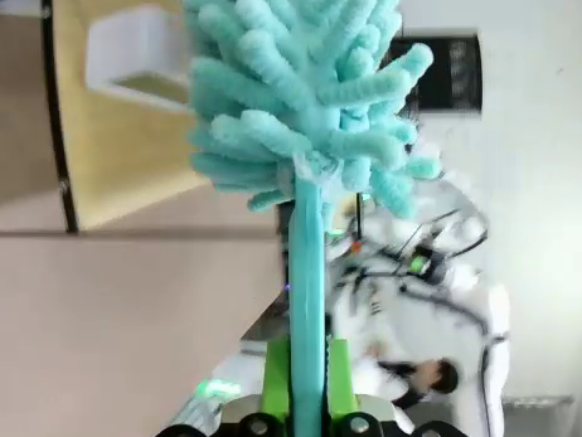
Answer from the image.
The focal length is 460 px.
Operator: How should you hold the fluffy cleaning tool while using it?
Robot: Firmly by its handle
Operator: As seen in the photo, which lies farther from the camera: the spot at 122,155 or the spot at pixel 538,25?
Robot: The spot at pixel 538,25.
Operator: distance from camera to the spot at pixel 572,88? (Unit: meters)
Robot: 2.90 metres.
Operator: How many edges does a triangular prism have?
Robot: A triangular prism has nine edges.
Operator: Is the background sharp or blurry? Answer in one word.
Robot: Blurry
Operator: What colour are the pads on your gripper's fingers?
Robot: They are bright green.
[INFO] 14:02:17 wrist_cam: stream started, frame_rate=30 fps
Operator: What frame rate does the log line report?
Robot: 30 fps
